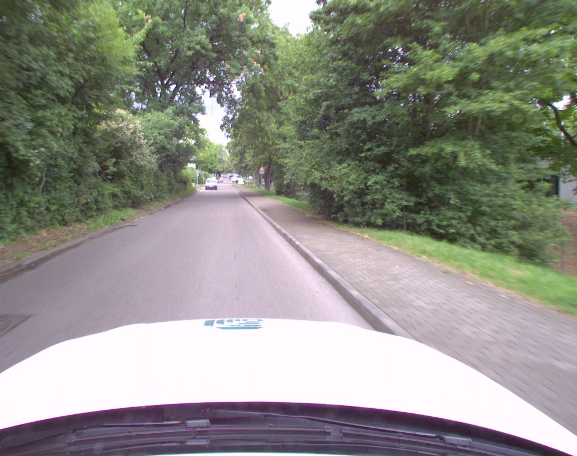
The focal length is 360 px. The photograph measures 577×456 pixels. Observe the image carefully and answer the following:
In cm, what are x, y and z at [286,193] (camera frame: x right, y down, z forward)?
(-31, -324, 3414)

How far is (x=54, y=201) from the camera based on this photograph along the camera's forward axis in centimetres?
893

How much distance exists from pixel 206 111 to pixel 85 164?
14.3 m

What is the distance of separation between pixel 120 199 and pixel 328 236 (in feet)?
30.7

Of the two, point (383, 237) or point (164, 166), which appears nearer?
point (383, 237)

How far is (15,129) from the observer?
5.48m

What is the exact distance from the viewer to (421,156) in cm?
1027

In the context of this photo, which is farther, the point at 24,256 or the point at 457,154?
the point at 457,154

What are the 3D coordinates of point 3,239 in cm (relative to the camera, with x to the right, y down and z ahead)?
(-608, 28, 698)

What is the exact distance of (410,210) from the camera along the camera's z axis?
11.8m

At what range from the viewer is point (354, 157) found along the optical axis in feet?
38.8

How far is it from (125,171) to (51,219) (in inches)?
249

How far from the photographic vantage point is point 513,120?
441 inches

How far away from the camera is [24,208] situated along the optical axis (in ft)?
25.3

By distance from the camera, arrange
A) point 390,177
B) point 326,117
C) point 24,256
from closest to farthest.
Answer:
point 24,256
point 390,177
point 326,117

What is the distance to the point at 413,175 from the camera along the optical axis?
11164 millimetres

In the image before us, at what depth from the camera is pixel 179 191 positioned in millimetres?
33594

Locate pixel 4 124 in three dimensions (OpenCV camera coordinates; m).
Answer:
(-4.88, -1.72, 5.39)

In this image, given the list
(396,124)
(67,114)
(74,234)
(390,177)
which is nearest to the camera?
(67,114)

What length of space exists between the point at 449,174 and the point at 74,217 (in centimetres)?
1121

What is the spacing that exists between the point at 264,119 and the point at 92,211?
19863 millimetres

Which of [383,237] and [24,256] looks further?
[383,237]

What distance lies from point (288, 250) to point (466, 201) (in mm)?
5301
